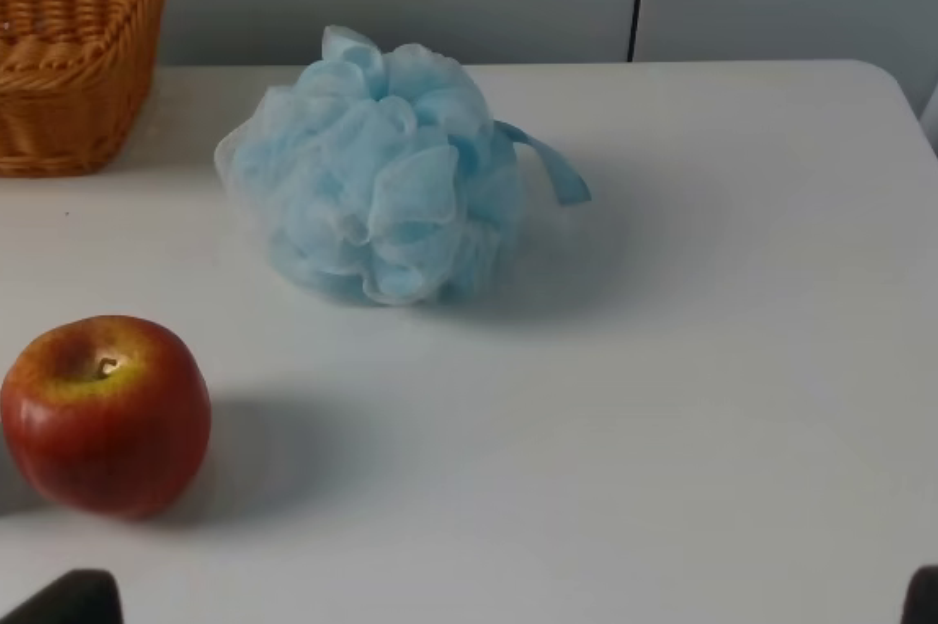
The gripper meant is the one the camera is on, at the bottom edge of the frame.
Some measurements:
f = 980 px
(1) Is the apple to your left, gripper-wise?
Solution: yes
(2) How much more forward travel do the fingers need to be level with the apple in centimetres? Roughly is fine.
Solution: 24
